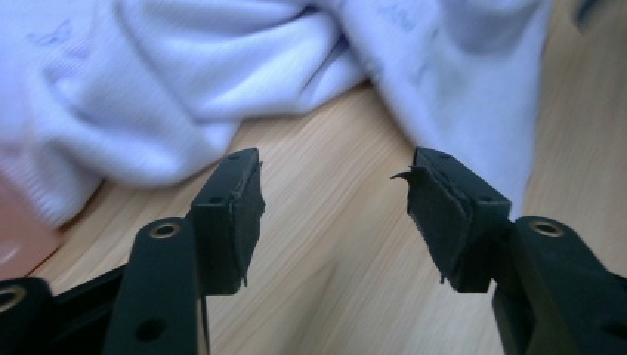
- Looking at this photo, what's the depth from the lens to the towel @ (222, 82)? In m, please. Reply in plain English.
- That's 0.170 metres.
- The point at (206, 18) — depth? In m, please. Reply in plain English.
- Somewhere near 0.165 metres.
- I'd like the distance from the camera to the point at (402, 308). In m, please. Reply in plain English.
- Looks like 0.138 metres.
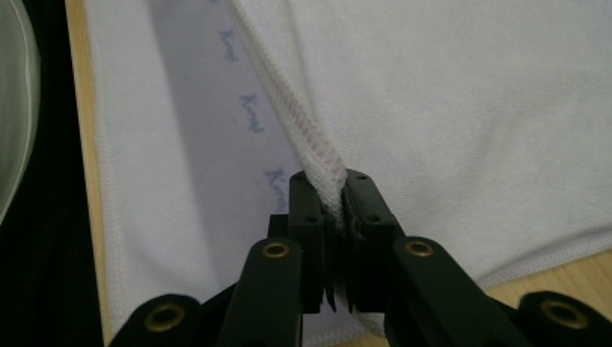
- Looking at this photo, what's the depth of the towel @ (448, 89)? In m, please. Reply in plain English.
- That's 0.206 metres.
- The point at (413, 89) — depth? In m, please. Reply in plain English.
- Somewhere near 0.204 metres.
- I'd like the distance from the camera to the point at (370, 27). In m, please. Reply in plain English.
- Looks like 0.216 metres.
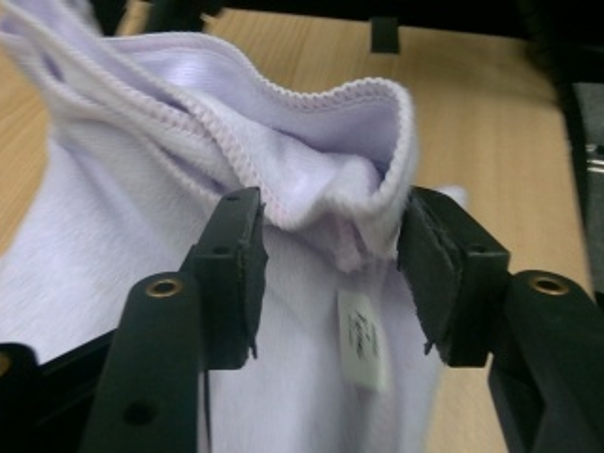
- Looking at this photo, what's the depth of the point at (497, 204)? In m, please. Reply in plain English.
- That's 0.225 metres.
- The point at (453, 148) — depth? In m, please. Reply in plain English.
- Somewhere near 0.249 metres.
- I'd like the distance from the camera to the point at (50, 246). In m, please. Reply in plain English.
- Looks like 0.192 metres.
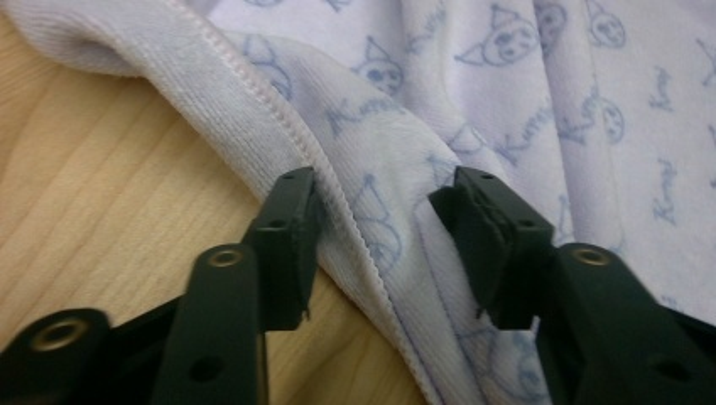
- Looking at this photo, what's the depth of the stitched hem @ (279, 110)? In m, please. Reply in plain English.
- That's 0.097 metres.
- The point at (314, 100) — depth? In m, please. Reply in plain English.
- Somewhere near 0.112 metres.
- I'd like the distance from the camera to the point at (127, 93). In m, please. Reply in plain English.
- Looks like 0.125 metres.
